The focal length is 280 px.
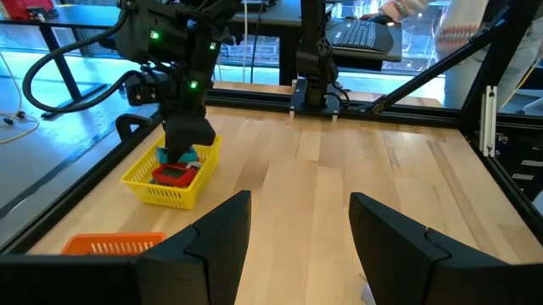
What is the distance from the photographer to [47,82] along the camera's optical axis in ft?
9.834

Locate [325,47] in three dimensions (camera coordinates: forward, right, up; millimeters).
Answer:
(608, 114, 241)

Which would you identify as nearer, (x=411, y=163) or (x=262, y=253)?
(x=262, y=253)

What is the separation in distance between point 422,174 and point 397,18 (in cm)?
97.6

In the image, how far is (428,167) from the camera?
537mm

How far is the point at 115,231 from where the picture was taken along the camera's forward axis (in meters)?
0.403

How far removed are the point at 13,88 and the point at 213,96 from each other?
10.969ft

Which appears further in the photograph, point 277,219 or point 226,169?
point 226,169

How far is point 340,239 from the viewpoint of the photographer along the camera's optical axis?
1.305 feet

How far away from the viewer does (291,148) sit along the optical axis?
0.583m

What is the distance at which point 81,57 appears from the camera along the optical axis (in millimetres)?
3713

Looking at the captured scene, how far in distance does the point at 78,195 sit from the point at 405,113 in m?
0.720

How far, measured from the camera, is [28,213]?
4.994 ft

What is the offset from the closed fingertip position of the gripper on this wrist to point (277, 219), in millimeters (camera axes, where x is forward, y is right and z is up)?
(317, -5, -81)

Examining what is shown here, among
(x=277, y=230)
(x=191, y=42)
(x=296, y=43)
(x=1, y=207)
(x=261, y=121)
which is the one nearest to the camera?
(x=191, y=42)

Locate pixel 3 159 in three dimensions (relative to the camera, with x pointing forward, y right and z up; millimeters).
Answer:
(1917, -1903, -31)

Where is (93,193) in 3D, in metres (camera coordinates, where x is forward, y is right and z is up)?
(0.465, -0.308, -0.066)

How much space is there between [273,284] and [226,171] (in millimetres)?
237

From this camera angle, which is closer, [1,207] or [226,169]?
[226,169]

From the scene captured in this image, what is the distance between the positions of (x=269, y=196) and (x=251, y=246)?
0.101m

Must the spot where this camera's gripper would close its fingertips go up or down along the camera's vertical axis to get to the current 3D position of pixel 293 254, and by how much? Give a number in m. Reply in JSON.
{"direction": "down", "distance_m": 0.117}

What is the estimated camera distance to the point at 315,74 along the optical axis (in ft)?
2.072

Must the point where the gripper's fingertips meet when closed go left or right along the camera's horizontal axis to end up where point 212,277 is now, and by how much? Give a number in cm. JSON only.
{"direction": "left", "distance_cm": 2.4}

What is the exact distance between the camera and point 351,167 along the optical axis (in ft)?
1.750

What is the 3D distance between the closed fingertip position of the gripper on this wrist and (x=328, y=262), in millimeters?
294

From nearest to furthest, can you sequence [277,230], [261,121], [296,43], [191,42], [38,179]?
1. [191,42]
2. [277,230]
3. [261,121]
4. [296,43]
5. [38,179]

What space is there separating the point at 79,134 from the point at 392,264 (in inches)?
105.74
